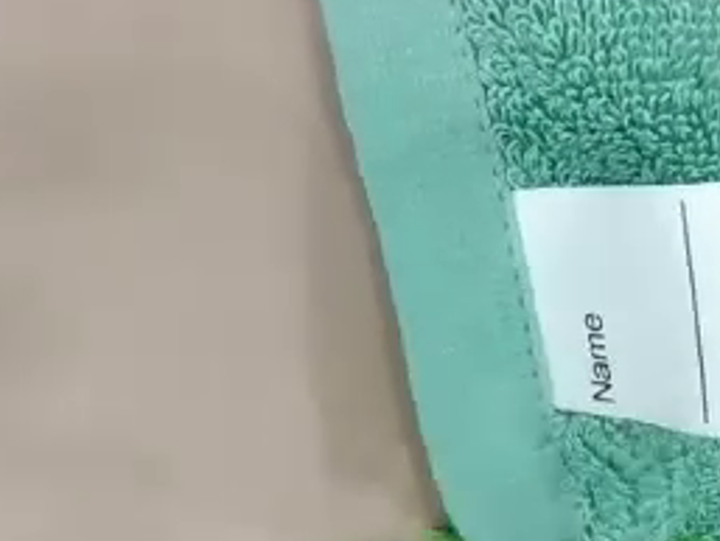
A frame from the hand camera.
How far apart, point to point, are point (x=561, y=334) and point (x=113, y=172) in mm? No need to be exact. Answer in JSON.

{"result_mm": 65}

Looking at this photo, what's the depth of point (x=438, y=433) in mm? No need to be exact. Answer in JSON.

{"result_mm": 137}

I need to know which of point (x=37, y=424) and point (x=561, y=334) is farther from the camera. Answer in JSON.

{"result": "point (x=37, y=424)"}

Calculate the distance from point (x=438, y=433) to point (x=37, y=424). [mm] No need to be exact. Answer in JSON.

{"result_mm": 65}

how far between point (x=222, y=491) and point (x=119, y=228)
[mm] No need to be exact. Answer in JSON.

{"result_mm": 43}

